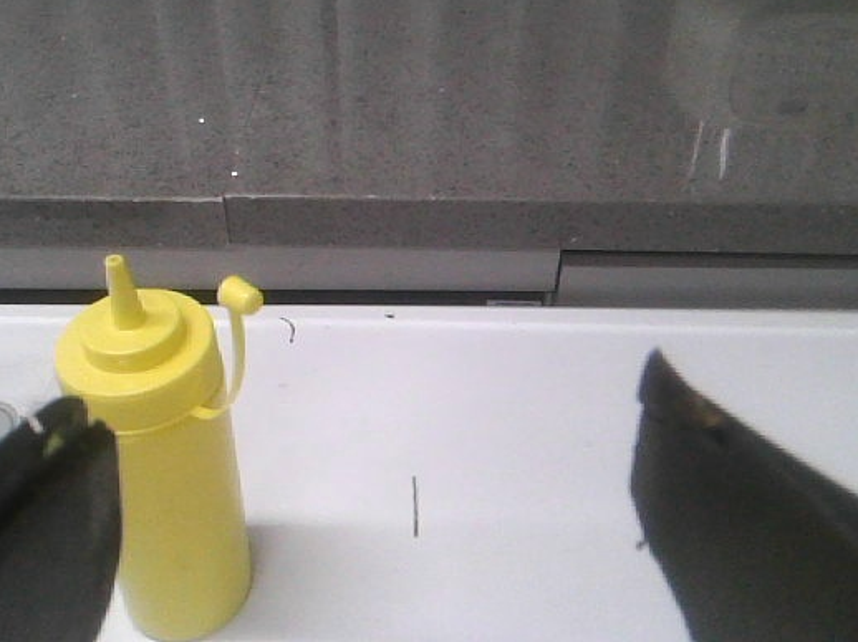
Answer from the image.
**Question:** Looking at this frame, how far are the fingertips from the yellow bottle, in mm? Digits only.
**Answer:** 195

